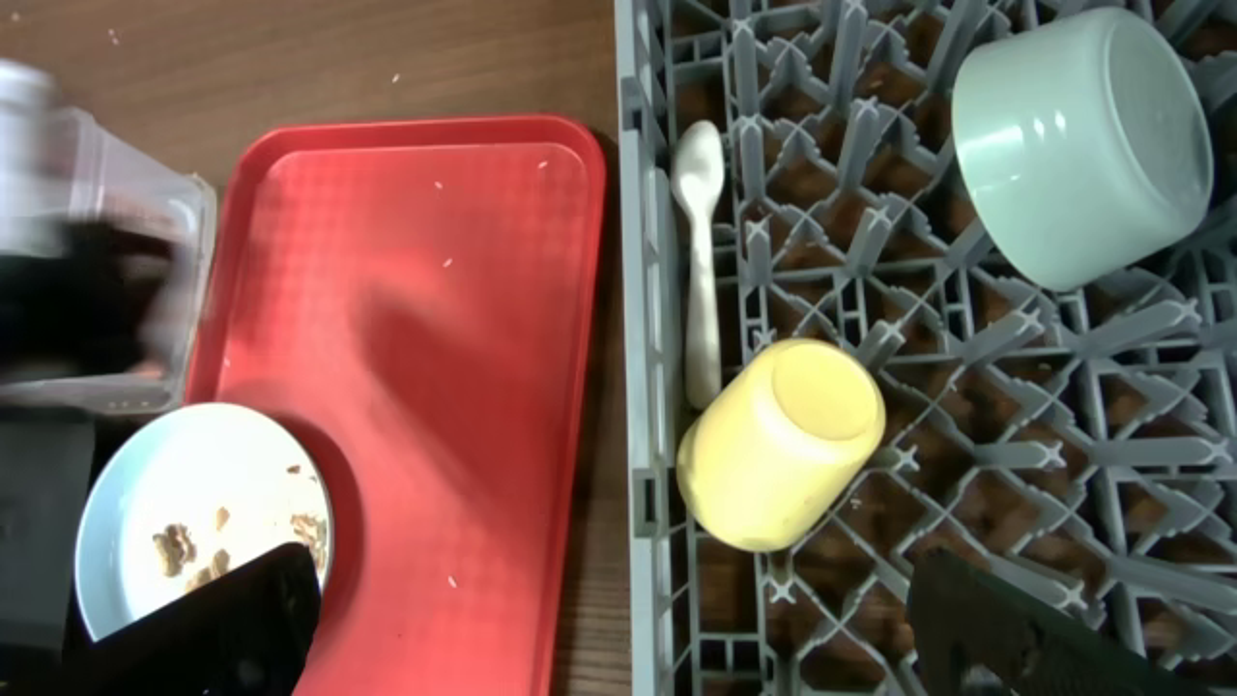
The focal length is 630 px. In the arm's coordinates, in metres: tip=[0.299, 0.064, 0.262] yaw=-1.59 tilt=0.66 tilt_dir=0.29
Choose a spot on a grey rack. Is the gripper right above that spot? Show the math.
Grey rack: at (1160, 486)
Going straight down, the gripper lands at: (713, 509)
Gap right in the picture ≈ 0.204 m
Gap up in the picture ≈ 0.012 m
Picture right, in the arm's axes = (cos(yaw), sin(yaw)) = (cos(-1.59), sin(-1.59)) = (-0.019, -1.000)
Picture up, in the arm's axes = (-sin(yaw), cos(yaw)) = (1.000, -0.019)
Move = gap right * picture right + gap up * picture up = 0.204 * (-0.019, -1.000) + 0.012 * (1.000, -0.019) = (0.008, -0.204) m
New position = tip + move = (0.299, 0.064) + (0.008, -0.204) = (0.307, -0.140) m
Length of the move = sqrt(0.008^2 + (-0.204)^2) = 0.204 m
Lined up (within 0.02 m)? 0.204 >= 0.02, so no
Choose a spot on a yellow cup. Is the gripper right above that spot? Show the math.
Yellow cup: at (783, 445)
Going straight down, the gripper lands at: (713, 509)
Gap right in the picture ≈ 0.030 m
Gap up in the picture ≈ 0.027 m
Picture right, in the arm's axes = (cos(yaw), sin(yaw)) = (cos(-1.59), sin(-1.59)) = (-0.019, -1.000)
Picture up, in the arm's axes = (-sin(yaw), cos(yaw)) = (1.000, -0.019)
Move = gap right * picture right + gap up * picture up = 0.030 * (-0.019, -1.000) + 0.027 * (1.000, -0.019) = (0.026, -0.031) m
New position = tip + move = (0.299, 0.064) + (0.026, -0.031) = (0.325, 0.033) m
Length of the move = sqrt(0.026^2 + (-0.031)^2) = 0.040 m
Lined up (within 0.02 m)? 0.040 >= 0.02, so no
